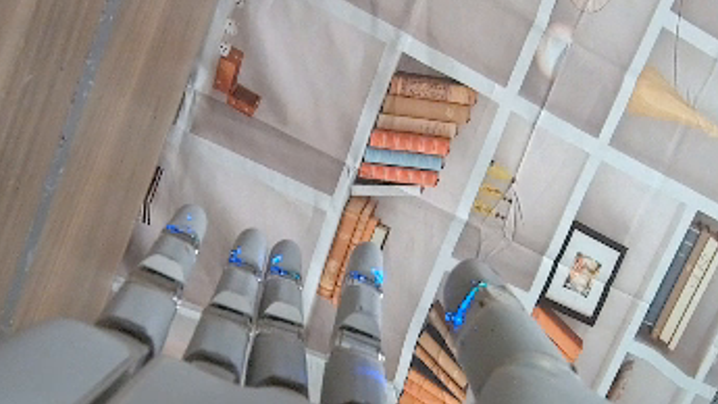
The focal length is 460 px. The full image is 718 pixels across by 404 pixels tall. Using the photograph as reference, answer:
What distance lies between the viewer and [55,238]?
270 mm

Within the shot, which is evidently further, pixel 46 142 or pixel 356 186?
pixel 356 186

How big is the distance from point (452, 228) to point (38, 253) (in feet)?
1.45

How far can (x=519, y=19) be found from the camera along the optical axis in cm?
58.7

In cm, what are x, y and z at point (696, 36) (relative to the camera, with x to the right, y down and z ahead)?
(39.0, -17.2, 64.5)

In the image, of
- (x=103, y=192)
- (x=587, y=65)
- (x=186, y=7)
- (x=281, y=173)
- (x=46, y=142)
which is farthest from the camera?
(x=587, y=65)

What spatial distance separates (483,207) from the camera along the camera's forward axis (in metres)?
0.59

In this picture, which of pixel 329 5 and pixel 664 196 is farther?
pixel 664 196

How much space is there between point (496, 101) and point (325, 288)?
280 millimetres

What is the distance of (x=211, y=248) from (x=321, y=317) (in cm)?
14.8

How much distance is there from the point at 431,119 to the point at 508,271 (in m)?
0.20

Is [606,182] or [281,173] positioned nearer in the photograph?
[281,173]

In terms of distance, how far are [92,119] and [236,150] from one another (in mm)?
234

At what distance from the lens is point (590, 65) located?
2.008 ft

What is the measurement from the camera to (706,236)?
0.67 m

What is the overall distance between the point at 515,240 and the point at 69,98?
50.5 cm

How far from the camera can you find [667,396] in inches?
25.99

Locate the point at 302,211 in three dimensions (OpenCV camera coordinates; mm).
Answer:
(-66, 12, 527)

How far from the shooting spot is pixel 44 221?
0.820 feet

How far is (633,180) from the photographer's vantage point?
0.64 meters

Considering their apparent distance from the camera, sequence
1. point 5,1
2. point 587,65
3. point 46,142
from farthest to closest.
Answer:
point 587,65
point 46,142
point 5,1

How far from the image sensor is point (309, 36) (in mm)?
528

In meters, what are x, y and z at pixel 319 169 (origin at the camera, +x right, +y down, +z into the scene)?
(-0.047, -0.031, 0.532)
